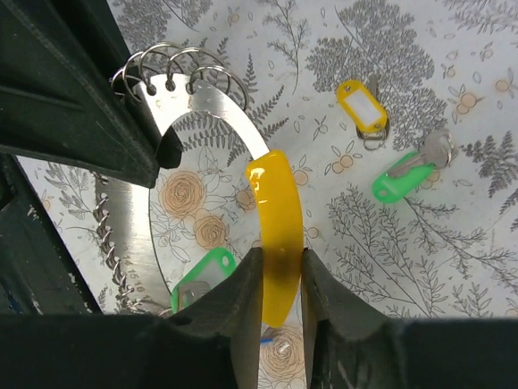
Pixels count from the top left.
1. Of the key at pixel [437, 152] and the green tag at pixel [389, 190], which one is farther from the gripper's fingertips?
key
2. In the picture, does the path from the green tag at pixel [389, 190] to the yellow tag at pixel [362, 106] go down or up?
up
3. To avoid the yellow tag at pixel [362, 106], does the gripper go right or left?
left
